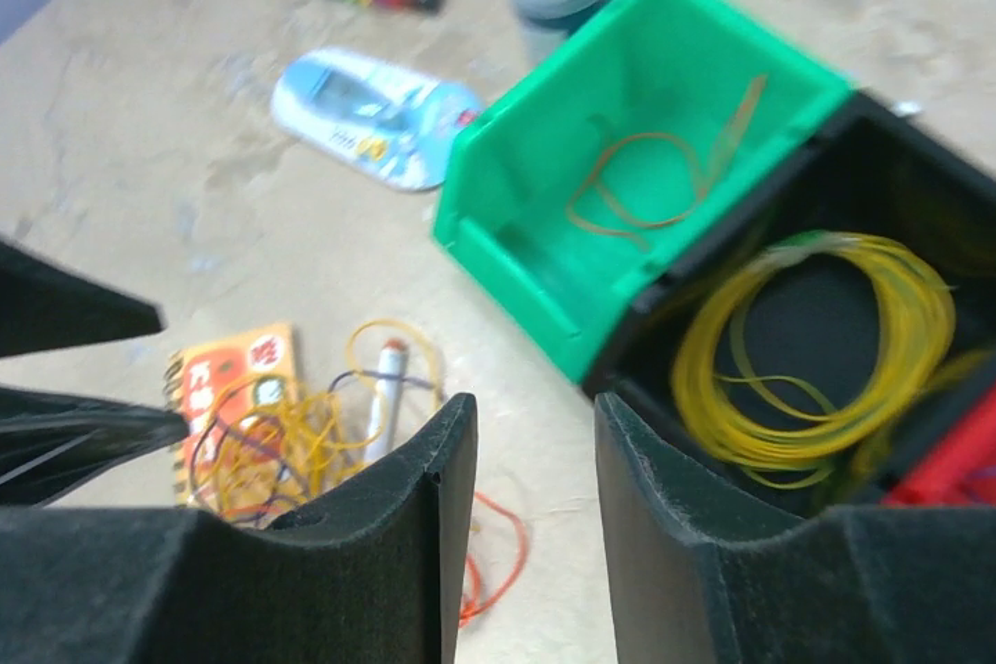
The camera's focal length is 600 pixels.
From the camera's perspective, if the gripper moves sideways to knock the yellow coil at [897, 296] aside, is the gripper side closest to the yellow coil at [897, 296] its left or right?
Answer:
Right.
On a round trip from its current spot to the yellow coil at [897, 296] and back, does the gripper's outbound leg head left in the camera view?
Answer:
No.
